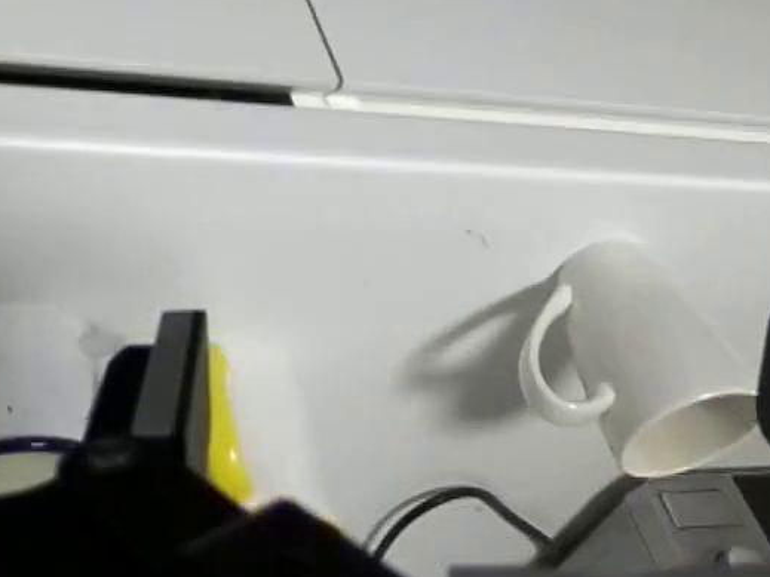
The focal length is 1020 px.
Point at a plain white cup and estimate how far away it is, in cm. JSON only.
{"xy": [665, 401], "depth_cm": 43.8}
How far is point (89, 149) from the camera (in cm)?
39.4
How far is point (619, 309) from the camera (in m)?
0.478
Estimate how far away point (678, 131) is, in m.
0.529
